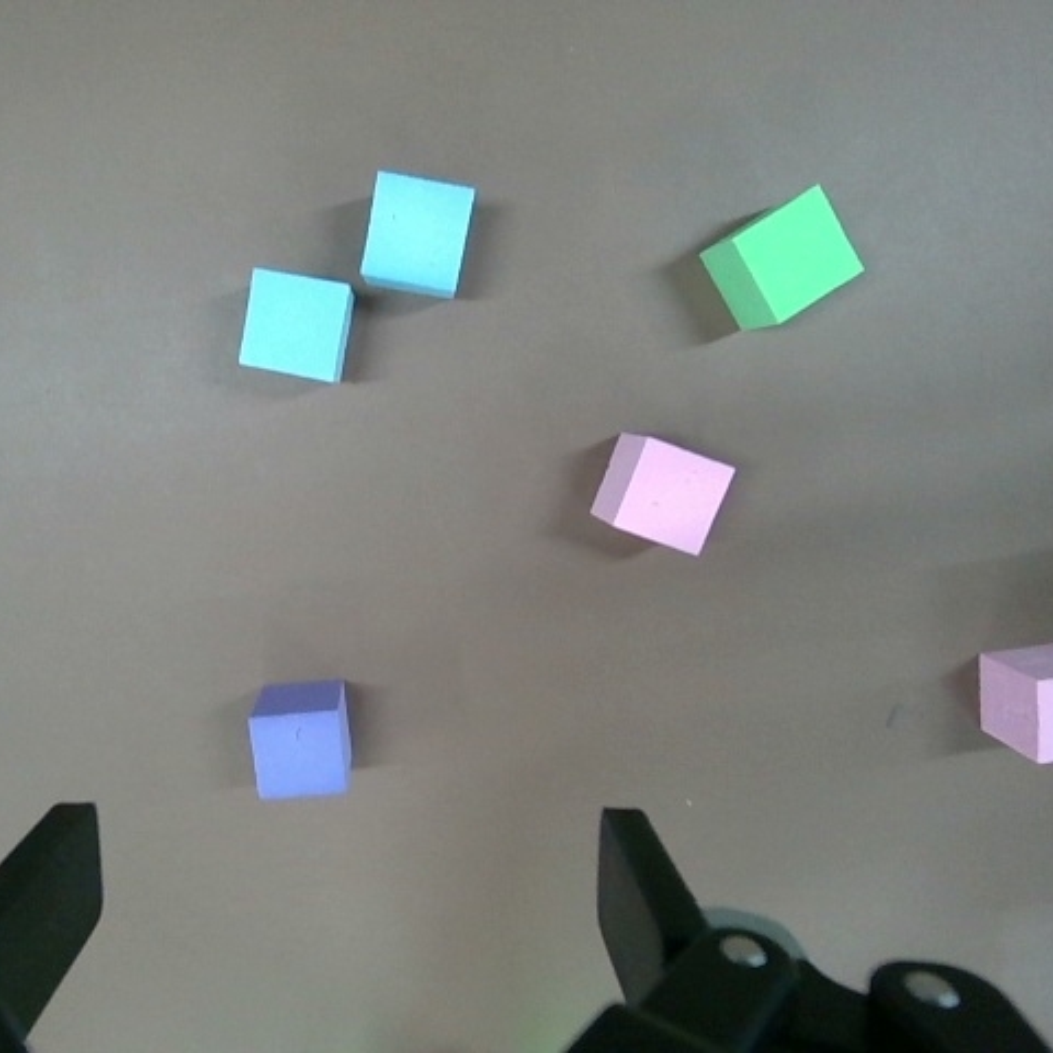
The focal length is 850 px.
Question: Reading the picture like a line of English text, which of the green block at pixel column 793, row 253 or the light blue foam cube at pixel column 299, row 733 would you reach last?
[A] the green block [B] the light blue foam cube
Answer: A

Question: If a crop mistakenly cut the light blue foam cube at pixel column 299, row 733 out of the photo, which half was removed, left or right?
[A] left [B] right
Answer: A

